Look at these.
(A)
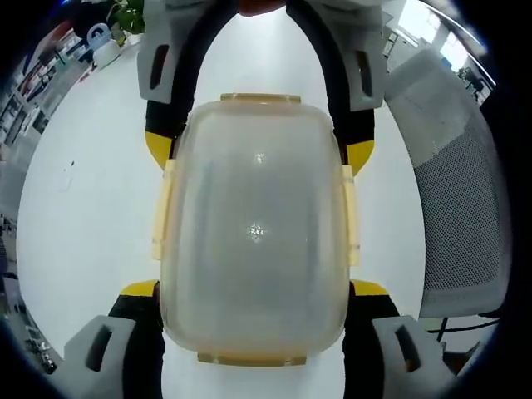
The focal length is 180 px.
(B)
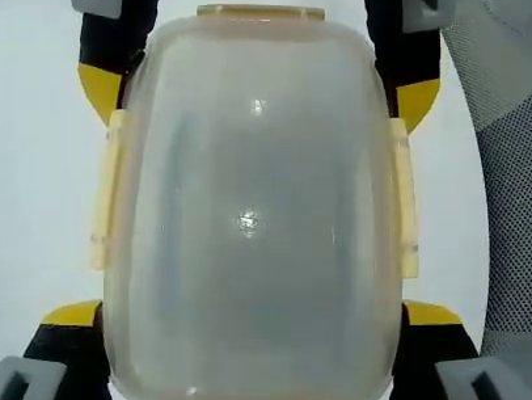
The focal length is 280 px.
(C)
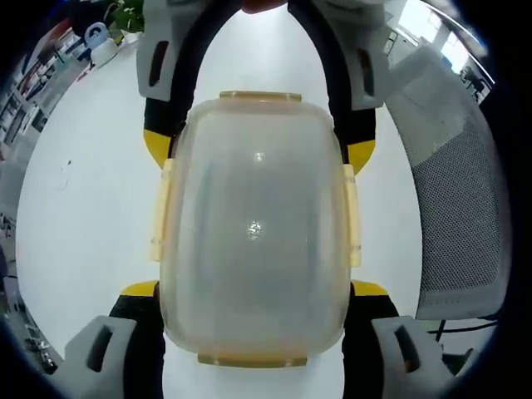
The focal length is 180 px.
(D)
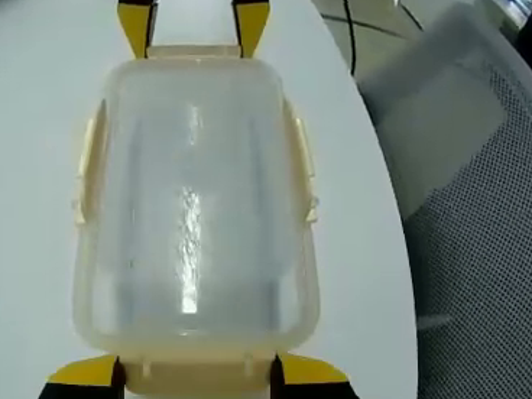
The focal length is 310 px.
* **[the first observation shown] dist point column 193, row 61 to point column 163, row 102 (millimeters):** 28
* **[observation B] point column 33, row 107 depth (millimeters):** 170
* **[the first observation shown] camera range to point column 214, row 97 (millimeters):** 208
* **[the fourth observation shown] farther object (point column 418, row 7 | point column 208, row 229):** point column 418, row 7
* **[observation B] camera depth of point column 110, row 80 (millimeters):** 90
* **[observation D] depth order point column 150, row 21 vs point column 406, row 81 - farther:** point column 406, row 81
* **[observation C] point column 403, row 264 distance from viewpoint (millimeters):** 150
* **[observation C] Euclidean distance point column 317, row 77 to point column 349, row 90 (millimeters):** 220
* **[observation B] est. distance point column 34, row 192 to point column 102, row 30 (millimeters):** 156
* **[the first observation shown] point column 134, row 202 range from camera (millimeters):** 164
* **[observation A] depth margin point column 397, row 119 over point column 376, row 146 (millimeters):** 52
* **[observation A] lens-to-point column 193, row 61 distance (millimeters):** 66
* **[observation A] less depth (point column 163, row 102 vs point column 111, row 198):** point column 163, row 102
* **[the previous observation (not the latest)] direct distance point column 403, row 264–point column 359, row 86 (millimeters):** 201
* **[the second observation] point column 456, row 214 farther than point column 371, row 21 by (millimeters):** 87
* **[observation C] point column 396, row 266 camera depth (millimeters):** 149
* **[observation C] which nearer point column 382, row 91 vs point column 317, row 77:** point column 382, row 91
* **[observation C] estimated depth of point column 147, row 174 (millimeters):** 170
